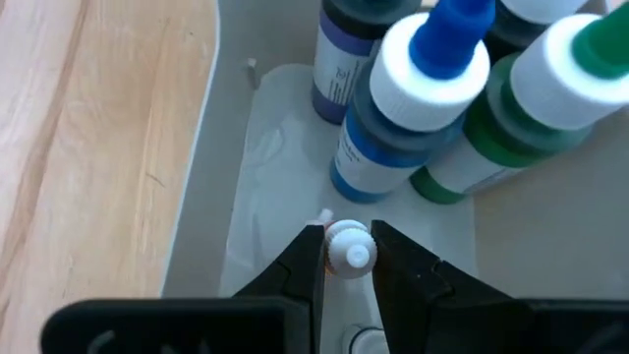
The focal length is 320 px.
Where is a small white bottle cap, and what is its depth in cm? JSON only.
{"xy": [420, 101], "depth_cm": 7.6}
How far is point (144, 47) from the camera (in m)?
0.185
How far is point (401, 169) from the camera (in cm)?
10.9
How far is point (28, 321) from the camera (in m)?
0.137
